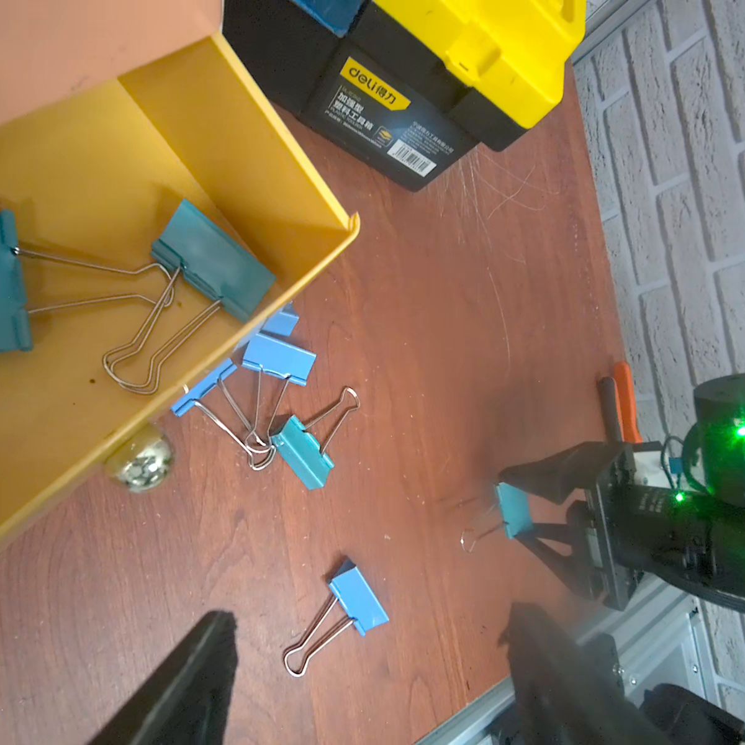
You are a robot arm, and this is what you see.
> What depth does the camera see the lone blue clip at?
a: 504 millimeters
b: 775 millimeters
c: 213 millimeters
d: 327 millimeters
d
> Which vertical way does the arm shift, in its camera's picture, to aim straight at the pulled-out yellow drawer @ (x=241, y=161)?
a: up
b: down
a
> Should the hand be moved left or right to match up with the lone blue clip?
a: left
b: right
a
> Project the fingertip-to-pulled-out yellow drawer vector onto the approach axis: how long is it?
a: 297 millimeters
b: 1365 millimeters
c: 138 millimeters
d: 636 millimeters
c
> Where does the pulled-out yellow drawer sit, left or right, with respect to the gripper?
a: left
b: right
a
